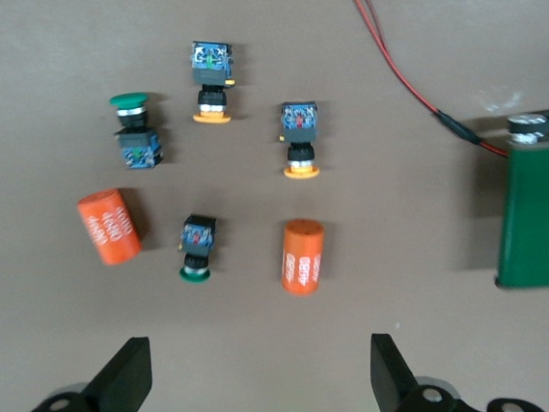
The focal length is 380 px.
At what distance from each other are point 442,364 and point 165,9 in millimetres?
564

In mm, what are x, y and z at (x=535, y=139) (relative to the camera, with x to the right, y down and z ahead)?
(235, -60, 325)

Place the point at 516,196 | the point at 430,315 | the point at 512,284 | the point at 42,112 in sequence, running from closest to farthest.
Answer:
the point at 516,196 → the point at 512,284 → the point at 42,112 → the point at 430,315

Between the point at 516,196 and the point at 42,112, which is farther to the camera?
the point at 42,112

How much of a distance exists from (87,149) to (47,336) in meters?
0.31

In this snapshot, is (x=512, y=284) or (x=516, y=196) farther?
(x=512, y=284)

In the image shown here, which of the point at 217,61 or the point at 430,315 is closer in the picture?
the point at 217,61

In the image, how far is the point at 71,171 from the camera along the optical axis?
457mm

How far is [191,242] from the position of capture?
1.463 feet

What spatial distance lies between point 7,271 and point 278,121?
1.416 feet

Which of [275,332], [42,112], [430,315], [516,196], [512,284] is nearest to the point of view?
[516,196]

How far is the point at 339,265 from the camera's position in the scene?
0.47m

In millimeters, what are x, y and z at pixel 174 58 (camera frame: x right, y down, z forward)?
(-105, -155, 394)

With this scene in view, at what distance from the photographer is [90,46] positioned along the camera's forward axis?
1.300 ft

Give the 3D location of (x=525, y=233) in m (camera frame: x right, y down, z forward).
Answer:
(0.247, 0.027, 0.357)

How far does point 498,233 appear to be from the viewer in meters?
0.43

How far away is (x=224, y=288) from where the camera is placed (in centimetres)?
50.2

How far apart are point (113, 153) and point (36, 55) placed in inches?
4.97

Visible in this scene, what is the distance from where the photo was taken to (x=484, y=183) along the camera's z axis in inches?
16.16

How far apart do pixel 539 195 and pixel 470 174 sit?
0.08 m

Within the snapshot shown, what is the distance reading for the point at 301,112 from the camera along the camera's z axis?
37.5 cm

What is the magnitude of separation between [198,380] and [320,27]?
20.31 inches

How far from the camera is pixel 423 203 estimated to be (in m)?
0.43
